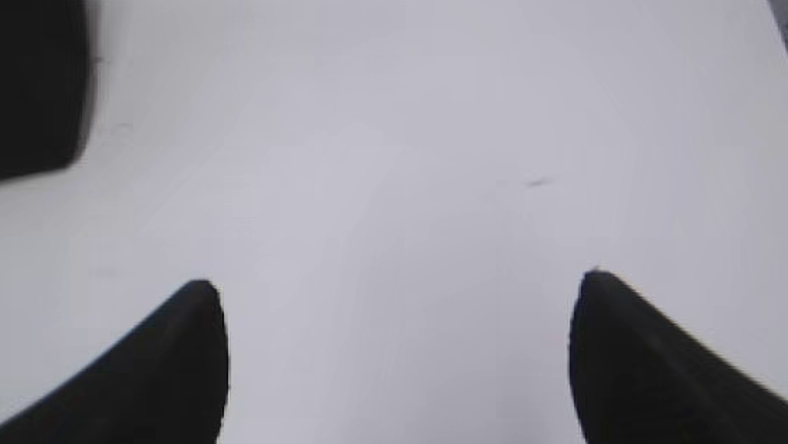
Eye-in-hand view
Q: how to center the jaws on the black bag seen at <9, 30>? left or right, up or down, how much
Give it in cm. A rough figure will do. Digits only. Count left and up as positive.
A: [18, 0]
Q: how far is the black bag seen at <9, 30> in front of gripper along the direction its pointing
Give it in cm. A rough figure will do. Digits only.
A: 24
